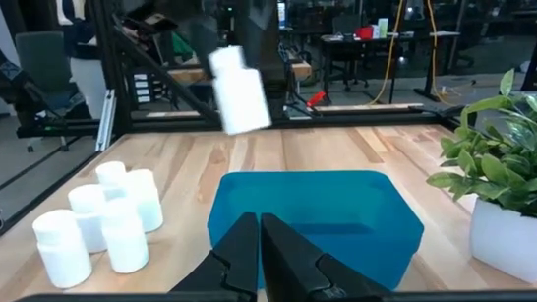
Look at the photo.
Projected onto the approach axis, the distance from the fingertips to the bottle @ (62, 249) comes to 17 centimetres.
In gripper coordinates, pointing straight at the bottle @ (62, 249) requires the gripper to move down.
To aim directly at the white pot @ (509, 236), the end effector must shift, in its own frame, down.
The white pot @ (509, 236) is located 30 centimetres from the end effector's fingertips.
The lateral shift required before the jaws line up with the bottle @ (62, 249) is 18 centimetres to the left.
